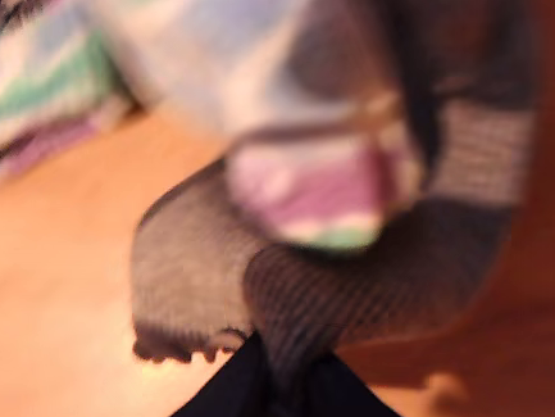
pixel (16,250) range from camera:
19.9 cm
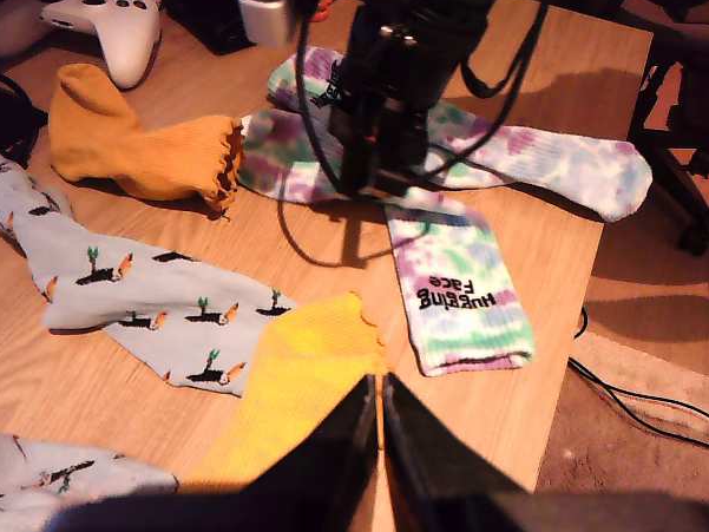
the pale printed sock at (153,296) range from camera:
30.2 cm
